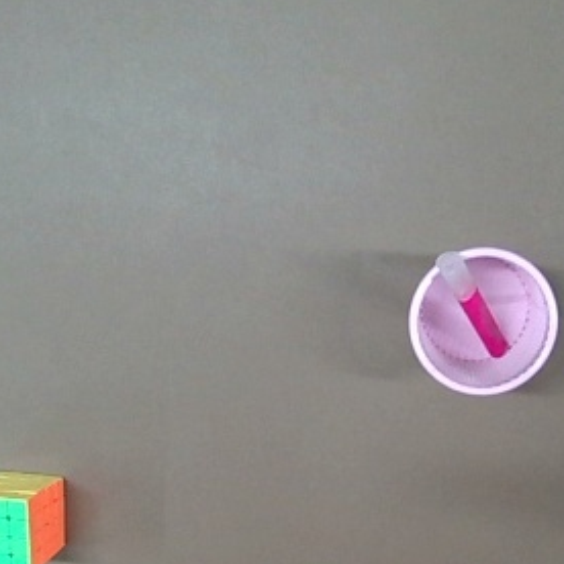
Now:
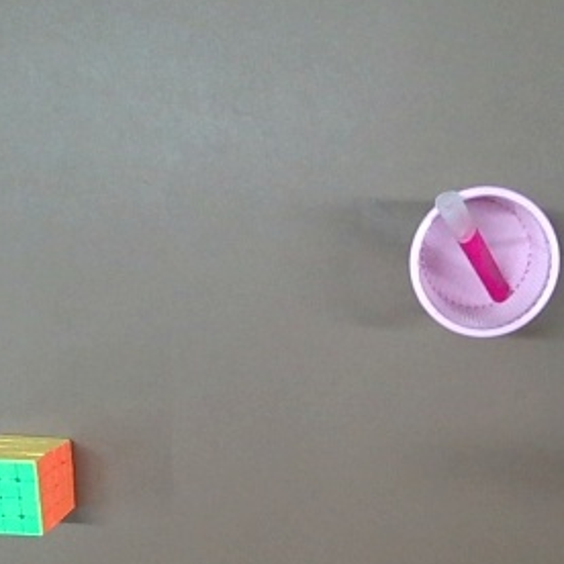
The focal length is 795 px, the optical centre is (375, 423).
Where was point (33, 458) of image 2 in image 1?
[25, 497]
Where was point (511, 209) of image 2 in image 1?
[511, 267]
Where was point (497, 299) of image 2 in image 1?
[495, 355]
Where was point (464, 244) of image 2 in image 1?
[464, 302]
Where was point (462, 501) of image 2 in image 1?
[454, 553]
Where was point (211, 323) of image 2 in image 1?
[209, 368]
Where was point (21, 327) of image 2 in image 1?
[19, 365]
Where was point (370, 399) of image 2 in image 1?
[366, 448]
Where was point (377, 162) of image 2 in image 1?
[380, 215]
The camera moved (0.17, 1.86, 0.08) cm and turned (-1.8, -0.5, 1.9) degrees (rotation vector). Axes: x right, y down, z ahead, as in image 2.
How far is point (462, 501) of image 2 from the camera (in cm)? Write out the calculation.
In image 1: (454, 553)
Lens distortion: small
With the camera's turn undone = (454, 553) rotated by (1.8, 0.5, -1.9) degrees = (464, 525)
Parallax in y = 525 - 501 = 24 px
Pixels from centre = 525 - 423 = 102 px
Depth = (focal length · move down - pixels from centre · move ahead) / parallax = (795 · 1.86 - 102 · 0.08) / 24 = (1478.7 - 8.16) / 24 = 1470.54 / 24 = 61.3 cm
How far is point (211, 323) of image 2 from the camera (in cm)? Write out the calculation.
In image 1: (209, 368)
Lens distortion: small
With the camera's turn undone = (209, 368) rotated by (1.8, 0.5, -1.9) degrees = (214, 348)
Parallax in y = 348 - 323 = 25 px
Pixels from centre = 348 - 423 = -75 px
Depth = (focal length · move down - pixels from centre · move ahead) / parallax = (795 · 1.86 - (-75) · 0.08) / 25 = (1478.7 - (-6)) / 25 = 1484.7 / 25 = 59.4 cm
